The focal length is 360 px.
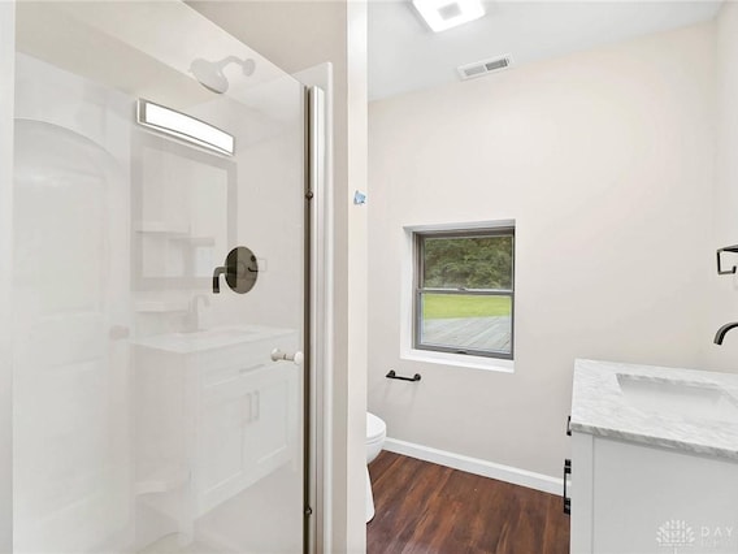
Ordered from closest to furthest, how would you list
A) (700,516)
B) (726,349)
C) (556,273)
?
1. (700,516)
2. (726,349)
3. (556,273)

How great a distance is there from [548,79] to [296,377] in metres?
2.11

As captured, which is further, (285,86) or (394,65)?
(394,65)

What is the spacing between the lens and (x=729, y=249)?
139 cm

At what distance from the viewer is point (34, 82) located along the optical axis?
87 centimetres

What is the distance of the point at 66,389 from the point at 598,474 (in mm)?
1546

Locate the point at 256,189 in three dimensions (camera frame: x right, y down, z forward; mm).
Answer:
(-348, -274, 1144)

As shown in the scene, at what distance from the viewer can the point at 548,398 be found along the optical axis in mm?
2002

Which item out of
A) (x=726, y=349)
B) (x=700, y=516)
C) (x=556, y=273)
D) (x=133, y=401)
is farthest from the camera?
(x=556, y=273)

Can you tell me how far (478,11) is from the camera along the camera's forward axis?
5.42 feet

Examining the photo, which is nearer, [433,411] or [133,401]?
[133,401]

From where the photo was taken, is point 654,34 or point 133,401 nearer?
point 133,401

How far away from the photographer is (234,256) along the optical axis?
3.65 feet

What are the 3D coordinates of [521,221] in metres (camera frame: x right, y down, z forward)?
(0.91, -0.33, 2.09)

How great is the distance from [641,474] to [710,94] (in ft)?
5.98

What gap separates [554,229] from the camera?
2.00 metres

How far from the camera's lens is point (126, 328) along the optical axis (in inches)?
42.1

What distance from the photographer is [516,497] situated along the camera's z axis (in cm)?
196

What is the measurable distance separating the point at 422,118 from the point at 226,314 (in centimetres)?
192

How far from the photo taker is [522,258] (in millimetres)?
2095

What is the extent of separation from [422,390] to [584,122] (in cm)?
186

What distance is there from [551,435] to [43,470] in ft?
7.19

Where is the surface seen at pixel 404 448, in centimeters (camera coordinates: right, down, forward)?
(25, 116, 243)
